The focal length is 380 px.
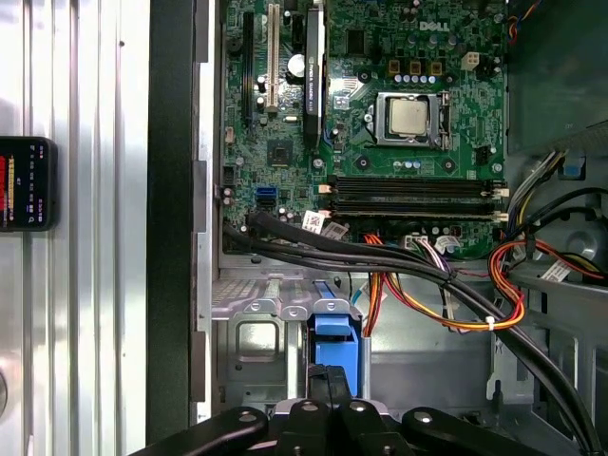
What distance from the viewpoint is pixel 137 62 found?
330 mm

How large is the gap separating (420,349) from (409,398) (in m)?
0.046

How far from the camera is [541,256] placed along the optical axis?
0.305 metres

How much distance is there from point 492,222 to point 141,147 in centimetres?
31.6

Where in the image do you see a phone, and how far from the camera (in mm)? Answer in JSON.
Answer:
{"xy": [28, 183], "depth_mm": 313}

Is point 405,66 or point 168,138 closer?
point 168,138

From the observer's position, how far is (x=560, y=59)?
0.271 metres

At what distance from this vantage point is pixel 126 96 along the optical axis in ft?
1.082

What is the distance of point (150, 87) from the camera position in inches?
6.30

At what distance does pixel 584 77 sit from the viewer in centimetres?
24.9

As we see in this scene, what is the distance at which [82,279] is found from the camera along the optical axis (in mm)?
329

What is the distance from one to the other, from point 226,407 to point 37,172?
257 mm

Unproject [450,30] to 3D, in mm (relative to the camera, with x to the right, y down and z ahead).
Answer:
(128, -176, 324)

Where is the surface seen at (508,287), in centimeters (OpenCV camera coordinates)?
(15.4, 4.1, 28.1)

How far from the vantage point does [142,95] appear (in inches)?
13.01

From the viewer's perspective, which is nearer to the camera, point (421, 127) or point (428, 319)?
point (421, 127)

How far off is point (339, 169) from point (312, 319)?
167 mm

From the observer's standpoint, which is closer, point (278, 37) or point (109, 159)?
point (278, 37)
